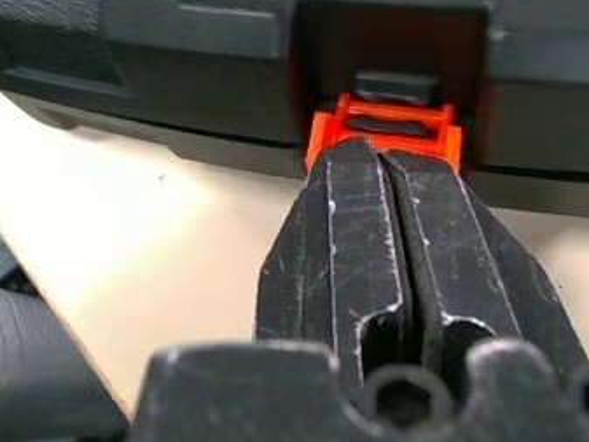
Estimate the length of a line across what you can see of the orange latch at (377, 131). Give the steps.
True span: about 2.8 cm
Opposite edges: (311, 131), (460, 131)
Apparent span = 460 - 311 = 149 px
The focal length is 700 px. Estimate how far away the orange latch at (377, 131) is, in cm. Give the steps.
Distance from the camera = focal length * true span / apparent span = 700 * 2.8 / 149 = 13.2 cm
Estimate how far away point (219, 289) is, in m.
0.17
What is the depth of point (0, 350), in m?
0.41
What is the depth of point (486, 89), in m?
0.12
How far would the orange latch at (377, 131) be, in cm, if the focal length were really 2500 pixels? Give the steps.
Distance from the camera = focal length * true span / apparent span = 2500 * 2.8 / 149 = 47.0 cm
